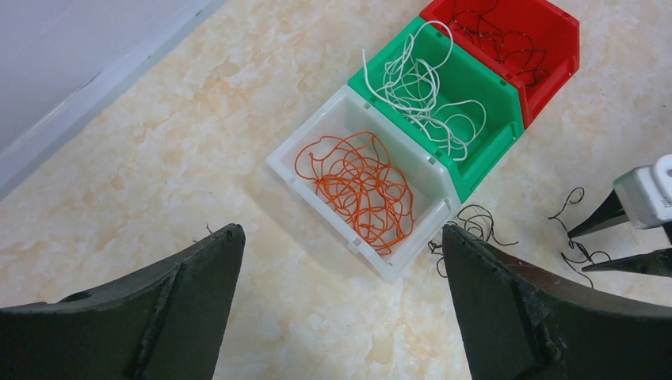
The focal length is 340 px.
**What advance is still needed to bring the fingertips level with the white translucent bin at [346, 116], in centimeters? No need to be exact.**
24 cm.

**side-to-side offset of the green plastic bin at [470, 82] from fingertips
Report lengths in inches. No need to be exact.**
Right: 6 in.

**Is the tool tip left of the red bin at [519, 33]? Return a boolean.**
True

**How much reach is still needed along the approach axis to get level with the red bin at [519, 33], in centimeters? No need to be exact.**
36 cm.

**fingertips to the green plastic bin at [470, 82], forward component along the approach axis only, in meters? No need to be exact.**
0.27 m.

